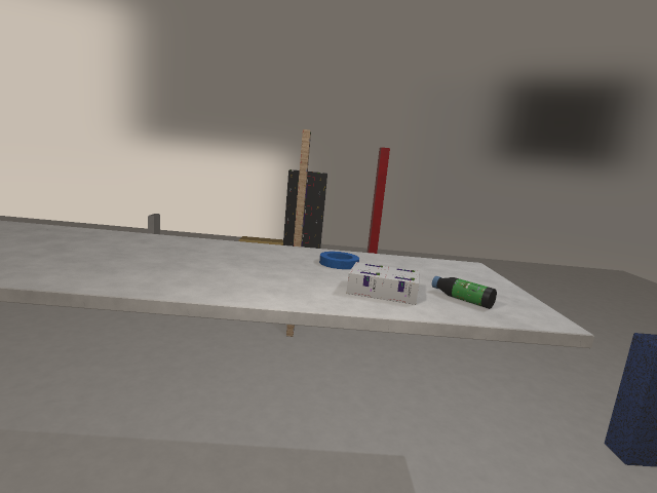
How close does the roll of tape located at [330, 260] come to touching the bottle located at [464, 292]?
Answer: 23.7 centimeters
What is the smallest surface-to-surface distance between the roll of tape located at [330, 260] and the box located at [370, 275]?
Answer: 10.5 centimeters
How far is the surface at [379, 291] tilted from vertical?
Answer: 0 deg
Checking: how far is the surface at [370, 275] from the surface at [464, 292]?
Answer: 22.6 centimeters
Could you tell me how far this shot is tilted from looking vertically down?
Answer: 78 deg
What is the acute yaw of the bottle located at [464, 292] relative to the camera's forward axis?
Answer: 48 deg
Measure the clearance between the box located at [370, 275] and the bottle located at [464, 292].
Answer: 3.5 centimeters
